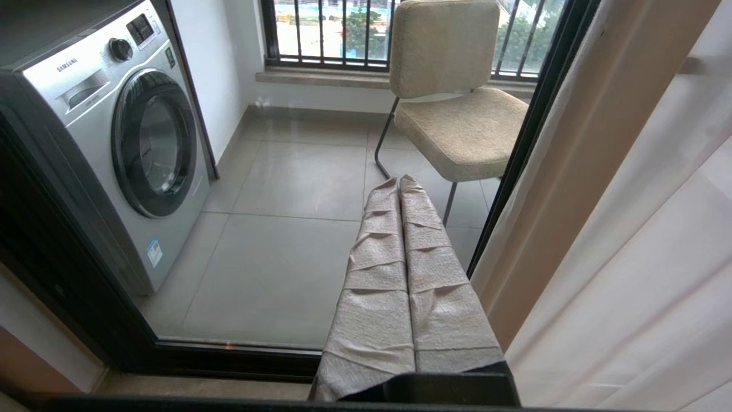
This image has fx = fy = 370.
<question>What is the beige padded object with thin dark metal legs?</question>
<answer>A chair</answer>
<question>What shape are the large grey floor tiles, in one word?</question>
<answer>Rectangular</answer>
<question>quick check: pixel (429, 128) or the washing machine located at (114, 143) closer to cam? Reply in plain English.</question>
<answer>Going with the washing machine located at (114, 143).</answer>
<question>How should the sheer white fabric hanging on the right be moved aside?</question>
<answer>Grip it gently and slide it sideways without tugging, so it doesn't tear.</answer>
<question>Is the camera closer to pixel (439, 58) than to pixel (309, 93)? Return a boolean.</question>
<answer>True</answer>
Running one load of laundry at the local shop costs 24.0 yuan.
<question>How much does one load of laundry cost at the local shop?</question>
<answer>One load of laundry costs 24.0 yuan.</answer>
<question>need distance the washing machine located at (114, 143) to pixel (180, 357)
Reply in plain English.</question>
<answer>About 2.2 feet.</answer>
